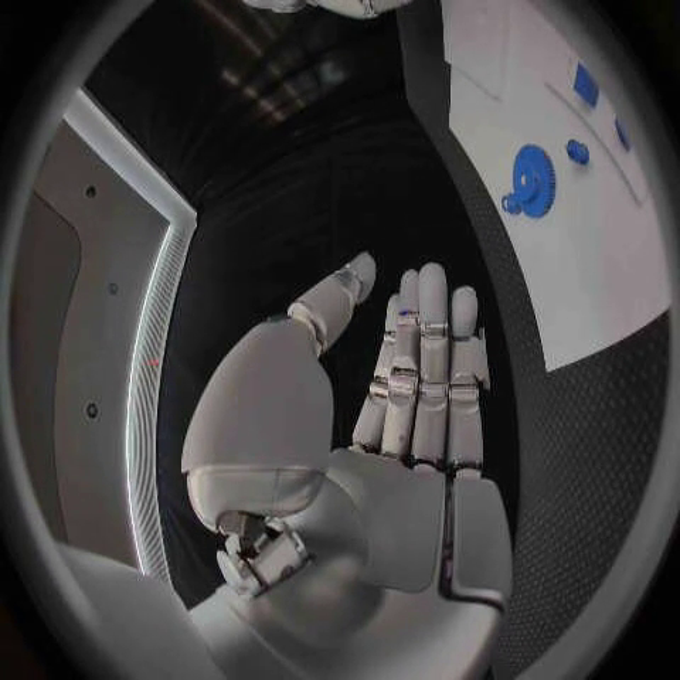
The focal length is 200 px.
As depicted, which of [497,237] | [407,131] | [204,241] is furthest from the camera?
[204,241]

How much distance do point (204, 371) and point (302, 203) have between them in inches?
35.27

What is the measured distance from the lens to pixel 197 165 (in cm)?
107.8

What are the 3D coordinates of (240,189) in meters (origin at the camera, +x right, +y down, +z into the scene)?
(-0.794, -0.933, 1.188)

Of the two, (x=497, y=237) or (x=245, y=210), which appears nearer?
(x=497, y=237)

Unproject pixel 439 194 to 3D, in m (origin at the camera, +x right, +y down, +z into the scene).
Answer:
(0.398, -0.483, 0.655)

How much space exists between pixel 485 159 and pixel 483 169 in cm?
1.4

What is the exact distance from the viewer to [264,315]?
0.808 metres

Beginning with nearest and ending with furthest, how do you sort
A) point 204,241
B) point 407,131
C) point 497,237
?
point 497,237 → point 407,131 → point 204,241

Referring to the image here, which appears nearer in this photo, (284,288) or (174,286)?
(284,288)

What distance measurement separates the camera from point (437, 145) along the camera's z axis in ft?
1.129

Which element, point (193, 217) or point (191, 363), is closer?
point (191, 363)

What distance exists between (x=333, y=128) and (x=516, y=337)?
1.403 metres

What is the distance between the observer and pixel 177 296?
3.936 ft

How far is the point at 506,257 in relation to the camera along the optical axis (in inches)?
8.10

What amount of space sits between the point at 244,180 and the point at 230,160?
0.685 ft

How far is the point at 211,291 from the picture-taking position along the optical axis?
101.2 centimetres

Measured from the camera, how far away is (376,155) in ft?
2.690

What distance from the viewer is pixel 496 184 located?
0.600ft

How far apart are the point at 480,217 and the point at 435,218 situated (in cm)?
45.9

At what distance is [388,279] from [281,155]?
1167mm

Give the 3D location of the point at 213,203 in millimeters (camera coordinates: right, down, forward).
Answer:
(-1163, -983, 1329)

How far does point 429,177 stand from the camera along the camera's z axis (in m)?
0.689
